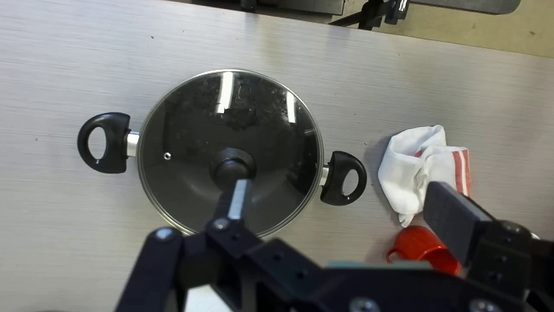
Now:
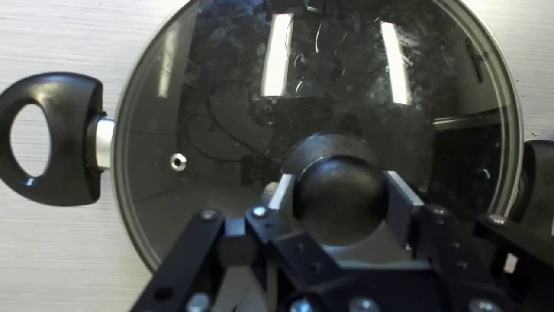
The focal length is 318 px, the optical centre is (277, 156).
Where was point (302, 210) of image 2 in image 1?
[216, 179]
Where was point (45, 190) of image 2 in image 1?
[103, 166]
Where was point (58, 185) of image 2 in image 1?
[109, 163]
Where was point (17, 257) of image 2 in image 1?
[64, 203]
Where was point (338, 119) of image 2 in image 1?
[240, 139]
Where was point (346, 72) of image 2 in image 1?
[244, 119]
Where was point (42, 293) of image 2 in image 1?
[79, 226]
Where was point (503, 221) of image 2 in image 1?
on the gripper
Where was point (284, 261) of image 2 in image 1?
on the gripper
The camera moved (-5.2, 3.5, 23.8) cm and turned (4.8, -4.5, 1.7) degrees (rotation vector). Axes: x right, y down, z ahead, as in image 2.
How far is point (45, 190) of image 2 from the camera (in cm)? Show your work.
In image 1: (103, 166)
Lens distortion: small
With the camera's turn undone = (103, 166) rotated by (-4.8, 4.5, -1.7) degrees = (134, 197)
Shift in x = 134 - 45 = 89 px
Pixels from centre = 134 - 277 = -143 px
Depth = (focal length · move right - pixels from centre · move ahead) / shift = (318 · (-5.2) - (-143) · 23.8) / 89 = (-1653.6 - (-3403.4)) / 89 = 1749.8 / 89 = 19.7 cm
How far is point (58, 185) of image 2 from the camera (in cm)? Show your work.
In image 1: (109, 163)
Lens distortion: small
With the camera's turn undone = (109, 163) rotated by (-4.8, 4.5, -1.7) degrees = (140, 193)
Shift in x = 140 - 58 = 82 px
Pixels from centre = 140 - 277 = -137 px
Depth = (focal length · move right - pixels from centre · move ahead) / shift = (318 · (-5.2) - (-137) · 23.8) / 82 = (-1653.6 - (-3260.6)) / 82 = 1607 / 82 = 19.6 cm
